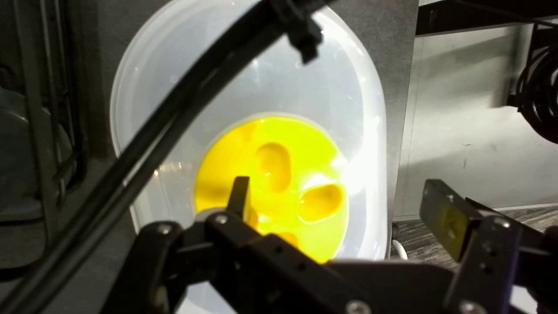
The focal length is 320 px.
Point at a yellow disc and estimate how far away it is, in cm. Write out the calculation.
Pixel: (277, 151)
Endpoints: (210, 149), (347, 206)
Size in pixels = sqrt((347 - 210)**2 + (206 - 149)**2) = 148 px
Physical size ~ 8.6 cm
Depth = focal length * physical size / size in pixels = 320 * 8.6 / 148 = 18.6 cm
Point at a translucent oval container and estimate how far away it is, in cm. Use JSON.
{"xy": [324, 93], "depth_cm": 26.6}
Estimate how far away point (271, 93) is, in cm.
25.6
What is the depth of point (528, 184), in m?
1.50
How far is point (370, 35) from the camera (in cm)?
28.2
